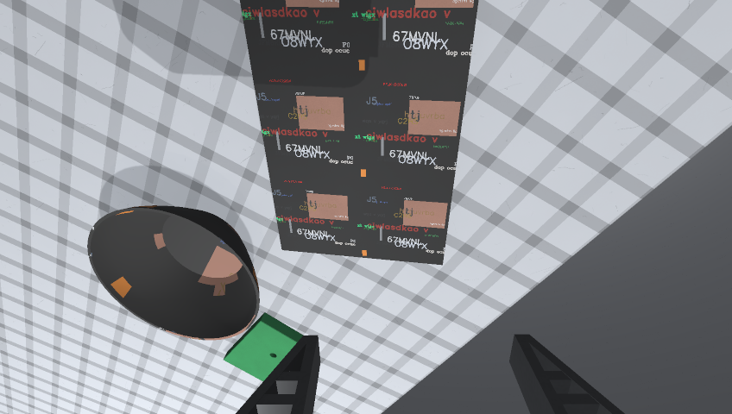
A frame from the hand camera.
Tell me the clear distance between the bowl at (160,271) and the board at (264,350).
3.8 cm
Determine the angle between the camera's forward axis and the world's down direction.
34°
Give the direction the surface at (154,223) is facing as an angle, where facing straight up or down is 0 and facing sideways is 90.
52°
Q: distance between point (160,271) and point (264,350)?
13.0 cm
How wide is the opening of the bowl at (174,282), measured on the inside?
13.3 cm
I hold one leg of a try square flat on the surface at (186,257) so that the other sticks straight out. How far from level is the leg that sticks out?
90°
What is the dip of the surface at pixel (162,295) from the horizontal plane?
56°
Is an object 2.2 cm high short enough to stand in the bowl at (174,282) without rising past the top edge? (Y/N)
Y
